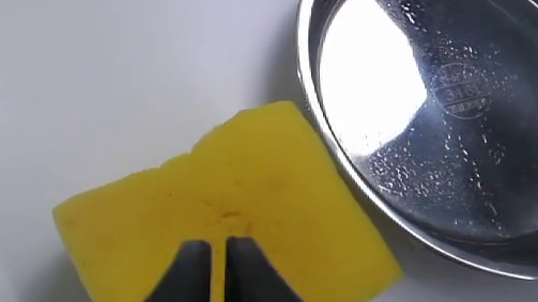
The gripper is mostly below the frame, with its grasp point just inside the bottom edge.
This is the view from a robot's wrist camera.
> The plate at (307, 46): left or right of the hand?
Right.
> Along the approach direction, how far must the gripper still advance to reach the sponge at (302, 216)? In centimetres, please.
11.1 cm.
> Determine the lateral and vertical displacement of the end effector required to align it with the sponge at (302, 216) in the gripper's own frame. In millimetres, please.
Right 38 mm and down 35 mm.
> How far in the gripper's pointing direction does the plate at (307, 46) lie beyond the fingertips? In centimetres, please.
19.1 cm.
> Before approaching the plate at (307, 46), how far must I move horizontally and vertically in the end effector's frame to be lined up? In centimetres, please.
Right 4.9 cm and up 2.8 cm.
